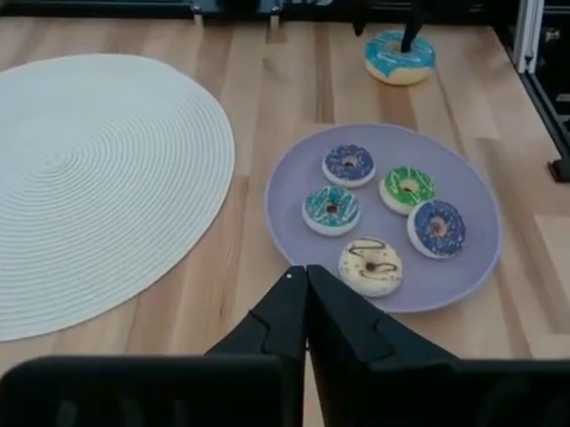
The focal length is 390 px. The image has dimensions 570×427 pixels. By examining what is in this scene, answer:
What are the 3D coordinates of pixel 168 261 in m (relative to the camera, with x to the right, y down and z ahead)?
(-0.098, 0.040, 0.319)

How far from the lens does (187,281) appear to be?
12.18 inches

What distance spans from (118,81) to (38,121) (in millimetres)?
103

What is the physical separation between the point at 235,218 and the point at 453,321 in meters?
0.198

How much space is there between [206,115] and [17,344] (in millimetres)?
280

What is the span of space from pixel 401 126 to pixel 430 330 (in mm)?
227

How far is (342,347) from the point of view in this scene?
0.225ft

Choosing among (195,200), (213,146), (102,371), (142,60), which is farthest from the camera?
(142,60)

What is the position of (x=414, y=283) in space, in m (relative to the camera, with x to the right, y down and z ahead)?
(0.100, 0.054, 0.300)

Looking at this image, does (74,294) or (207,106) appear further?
(207,106)

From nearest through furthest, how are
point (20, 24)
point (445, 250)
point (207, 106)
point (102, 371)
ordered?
point (102, 371), point (445, 250), point (207, 106), point (20, 24)

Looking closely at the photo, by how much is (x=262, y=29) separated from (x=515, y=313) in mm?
465

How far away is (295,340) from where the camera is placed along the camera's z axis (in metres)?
0.065

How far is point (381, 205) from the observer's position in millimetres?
350

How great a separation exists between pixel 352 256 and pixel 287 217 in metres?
0.069

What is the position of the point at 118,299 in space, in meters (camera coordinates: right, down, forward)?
(-0.131, 0.067, 0.298)

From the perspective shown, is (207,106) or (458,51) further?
(458,51)

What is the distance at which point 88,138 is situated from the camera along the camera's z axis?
1.325ft

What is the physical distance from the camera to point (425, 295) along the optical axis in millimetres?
290

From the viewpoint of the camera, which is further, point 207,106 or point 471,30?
point 471,30

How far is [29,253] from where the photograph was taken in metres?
0.320

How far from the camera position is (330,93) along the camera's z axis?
1.501 ft

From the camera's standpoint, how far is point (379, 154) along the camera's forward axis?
385 mm
